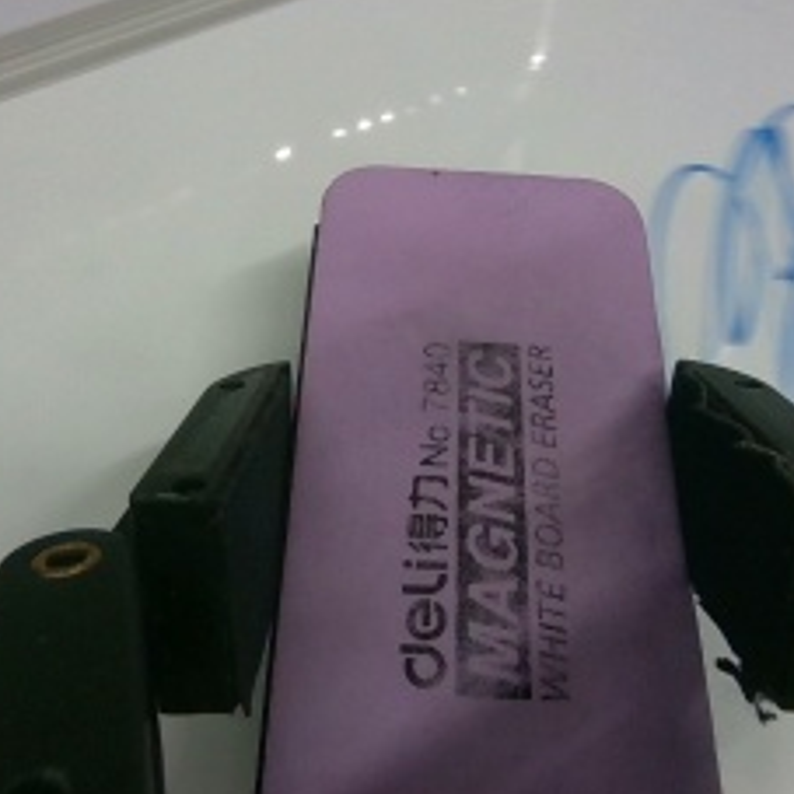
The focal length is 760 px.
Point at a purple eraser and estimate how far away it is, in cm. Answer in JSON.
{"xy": [487, 666], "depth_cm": 7.8}
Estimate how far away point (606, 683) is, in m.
0.078
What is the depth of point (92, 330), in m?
0.136
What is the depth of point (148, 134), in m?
0.156
